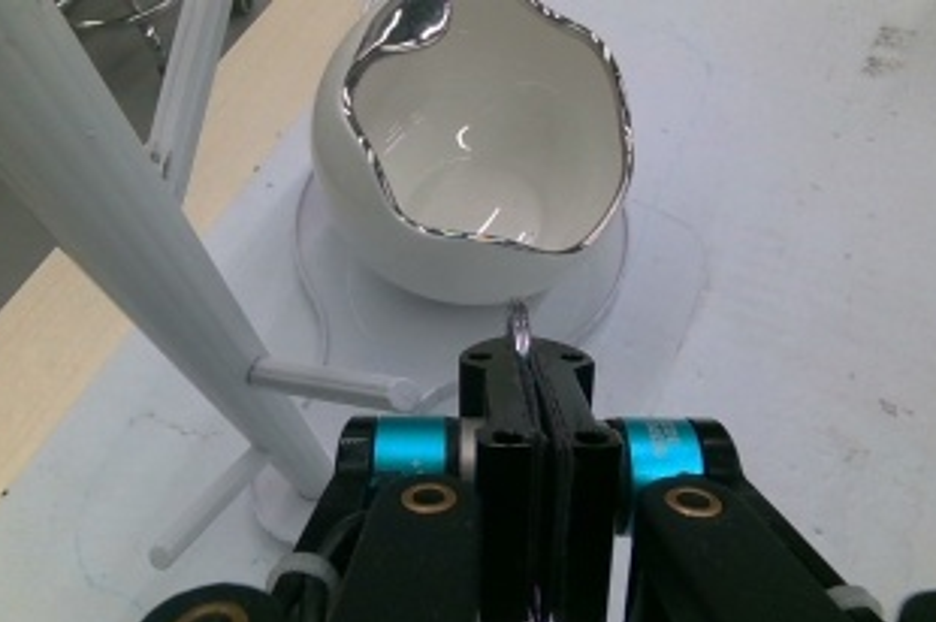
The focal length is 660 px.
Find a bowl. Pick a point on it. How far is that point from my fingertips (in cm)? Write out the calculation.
Where the fingertips would meet: at (512, 405), depth ≈ 11.4 cm
Bowl: at (475, 137), depth ≈ 31.8 cm
Ahead = object depth − fingertip depth = 31.8 − 11.4 = 20.4 cm
Right of the fingertips ≈ 0.0 cm
Down from the fingertips ≈ -11.7 cm
Straight-line distance = √(ahead² + right² + down²) = √(20.4² + 0.0² + (-11.7)²) = 23.5 cm
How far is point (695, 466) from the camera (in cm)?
8.5
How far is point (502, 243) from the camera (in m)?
0.237
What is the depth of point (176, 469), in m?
0.292
